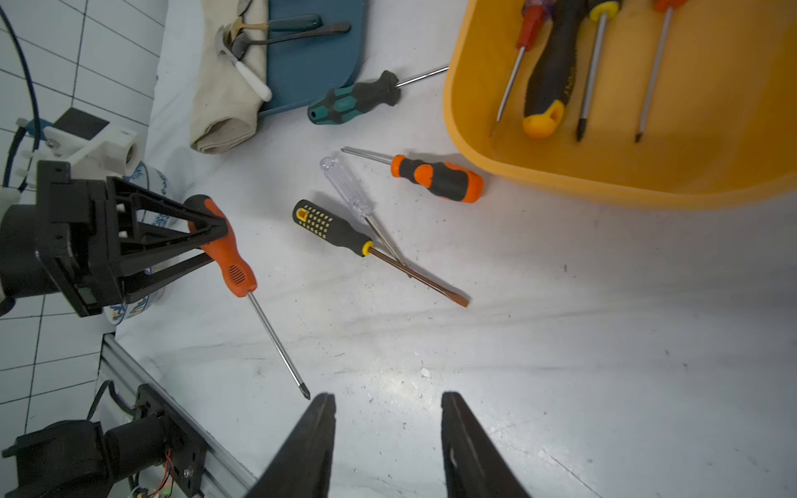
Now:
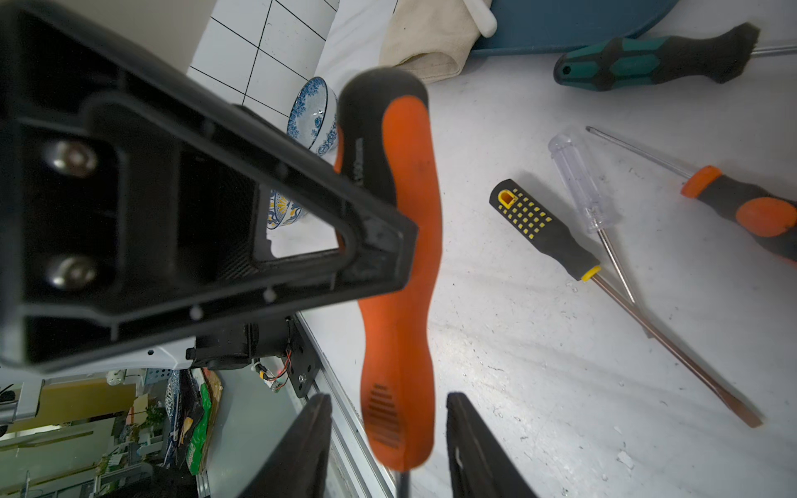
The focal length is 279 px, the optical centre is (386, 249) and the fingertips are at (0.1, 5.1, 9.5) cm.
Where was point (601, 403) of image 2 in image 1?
[403, 340]
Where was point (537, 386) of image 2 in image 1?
[367, 351]
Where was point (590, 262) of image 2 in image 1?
[363, 240]
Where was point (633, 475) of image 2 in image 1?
[432, 381]
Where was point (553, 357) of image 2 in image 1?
[370, 323]
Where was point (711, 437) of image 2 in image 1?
[456, 326]
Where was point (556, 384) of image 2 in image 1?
[377, 342]
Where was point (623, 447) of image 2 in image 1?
[422, 365]
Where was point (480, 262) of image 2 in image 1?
[309, 273]
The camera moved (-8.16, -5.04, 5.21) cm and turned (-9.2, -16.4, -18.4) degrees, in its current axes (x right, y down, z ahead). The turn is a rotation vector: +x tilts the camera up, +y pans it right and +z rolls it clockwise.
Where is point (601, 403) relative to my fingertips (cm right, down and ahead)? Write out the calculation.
Same point in image 1: (403, 340)
Lens distortion: small
Corrected for the turn = (403, 340) rotated by (9.2, 16.4, 18.4) degrees = (460, 309)
Disparity in x = 460 - 601 = -141 px
Pixels from centre = 460 - 386 = 74 px
Depth = (focal length × move right - pixels from centre × move ahead) / disparity = (279 × (-8.16) - 74 × 5.21) / (-141) = (-2276.64 - 385.54) / (-141) = -2662.18 / (-141) = 18.9 cm
Right of the camera ≈ 14.6 cm
Down from the camera ≈ 9.8 cm
From the fingertips = (right, down, depth) - fingertips = (14.6, 9.8, 18.9) - (0.1, 5.1, 9.5) = (14.5, 4.7, 9.4) cm
Between the fingers? no
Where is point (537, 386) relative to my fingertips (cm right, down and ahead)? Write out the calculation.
Same point in image 1: (367, 351)
Lens distortion: small
Corrected for the turn = (367, 351) rotated by (9.2, 16.4, 18.4) degrees = (422, 305)
Disparity in x = 422 - 537 = -115 px
Pixels from centre = 422 - 386 = 36 px
Depth = (focal length × move right - pixels from centre × move ahead) / disparity = (279 × (-8.16) - 36 × 5.21) / (-115) = (-2276.64 - 187.56) / (-115) = -2464.2 / (-115) = 21.4 cm
Right of the camera ≈ 11.6 cm
Down from the camera ≈ 9.9 cm
From the fingertips = (right, down, depth) - fingertips = (11.6, 9.9, 21.4) - (0.1, 5.1, 9.5) = (11.5, 4.8, 11.9) cm
Between the fingers? no
